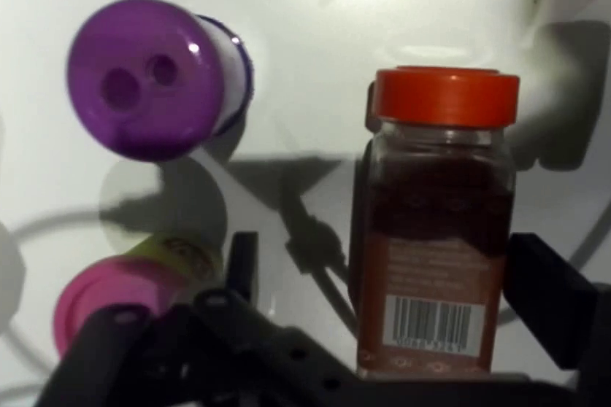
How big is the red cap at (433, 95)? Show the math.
Physical span ≈ 3.9 cm
Edge pixels: (374, 92), (516, 100)
Apparent span = √((516 − 374)² + (100 − 92)²) = 142 px
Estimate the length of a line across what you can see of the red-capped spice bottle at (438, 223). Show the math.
Physical span ≈ 4.0 cm
Edge pixels: (364, 220), (509, 227)
Apparent span = √((509 − 364)² + (227 − 220)²) = 145 px
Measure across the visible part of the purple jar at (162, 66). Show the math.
Physical span ≈ 4.4 cm
Edge pixels: (129, 157), (184, 9)
Apparent span = √((184 − 129)² + (157 − 9)²) = 158 px
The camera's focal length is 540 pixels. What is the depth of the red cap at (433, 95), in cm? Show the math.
Distance from the camera = focal length × physical span ÷ apparent span = 540 × 3.9 ÷ 142 = 14.8 cm
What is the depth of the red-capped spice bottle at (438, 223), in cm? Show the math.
Distance from the camera = focal length × physical span ÷ apparent span = 540 × 4.0 ÷ 145 = 14.9 cm
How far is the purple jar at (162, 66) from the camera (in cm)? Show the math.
Distance from the camera = focal length × physical span ÷ apparent span = 540 × 4.4 ÷ 158 = 15.0 cm
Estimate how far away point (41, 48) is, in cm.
20.5
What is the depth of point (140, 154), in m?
0.152
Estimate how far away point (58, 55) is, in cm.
20.5
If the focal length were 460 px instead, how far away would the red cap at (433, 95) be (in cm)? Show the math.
Distance from the camera = focal length × physical span ÷ apparent span = 460 × 3.9 ÷ 142 = 12.6 cm
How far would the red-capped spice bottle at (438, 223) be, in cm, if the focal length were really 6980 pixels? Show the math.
Distance from the camera = focal length × physical span ÷ apparent span = 6980 × 4.0 ÷ 145 = 192.6 cm
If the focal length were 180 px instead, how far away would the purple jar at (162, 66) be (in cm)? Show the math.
Distance from the camera = focal length × physical span ÷ apparent span = 180 × 4.4 ÷ 158 = 5.0 cm
